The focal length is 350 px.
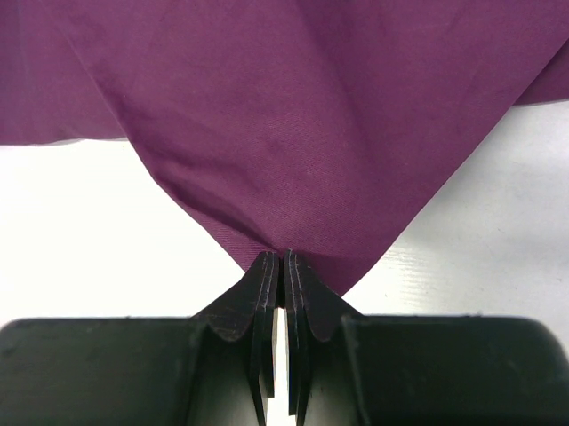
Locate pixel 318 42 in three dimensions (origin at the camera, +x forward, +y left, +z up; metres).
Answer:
(0.188, -0.019, 0.092)

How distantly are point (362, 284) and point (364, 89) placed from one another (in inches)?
5.06

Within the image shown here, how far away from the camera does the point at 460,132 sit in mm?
190

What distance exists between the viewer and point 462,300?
218 mm

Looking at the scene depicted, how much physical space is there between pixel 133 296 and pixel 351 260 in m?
0.246

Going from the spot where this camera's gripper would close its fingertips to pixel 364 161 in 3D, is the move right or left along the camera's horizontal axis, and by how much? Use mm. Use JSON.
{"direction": "right", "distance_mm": 47}

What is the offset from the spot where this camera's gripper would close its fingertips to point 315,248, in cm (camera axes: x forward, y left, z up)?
(1.8, -1.8, 0.1)

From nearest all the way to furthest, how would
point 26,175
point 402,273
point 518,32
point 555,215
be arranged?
point 518,32 < point 555,215 < point 402,273 < point 26,175

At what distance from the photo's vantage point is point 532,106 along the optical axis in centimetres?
19.2

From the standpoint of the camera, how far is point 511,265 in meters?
0.206

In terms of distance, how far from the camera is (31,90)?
1.049 ft

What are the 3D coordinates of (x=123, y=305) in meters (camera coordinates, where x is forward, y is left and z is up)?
(0.339, 0.155, -0.092)

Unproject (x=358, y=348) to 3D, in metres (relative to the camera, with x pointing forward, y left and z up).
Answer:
(0.032, -0.007, -0.012)

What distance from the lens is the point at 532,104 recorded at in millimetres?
189

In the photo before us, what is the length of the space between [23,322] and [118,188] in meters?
0.317

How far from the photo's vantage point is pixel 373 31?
0.191 m

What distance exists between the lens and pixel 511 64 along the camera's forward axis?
0.176 m

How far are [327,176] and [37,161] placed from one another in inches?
13.16

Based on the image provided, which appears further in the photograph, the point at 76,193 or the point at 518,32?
the point at 76,193

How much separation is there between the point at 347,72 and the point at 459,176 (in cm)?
9.2

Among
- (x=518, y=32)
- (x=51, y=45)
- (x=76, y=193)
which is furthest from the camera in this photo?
(x=76, y=193)

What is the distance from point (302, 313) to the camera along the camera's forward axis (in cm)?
8.2

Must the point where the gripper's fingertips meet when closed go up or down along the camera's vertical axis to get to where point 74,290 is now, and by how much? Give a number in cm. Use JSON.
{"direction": "down", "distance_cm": 6.4}

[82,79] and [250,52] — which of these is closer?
[250,52]

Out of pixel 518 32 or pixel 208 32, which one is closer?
pixel 518 32

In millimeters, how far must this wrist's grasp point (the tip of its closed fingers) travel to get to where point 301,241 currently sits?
23

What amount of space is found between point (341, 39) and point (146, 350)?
197 mm
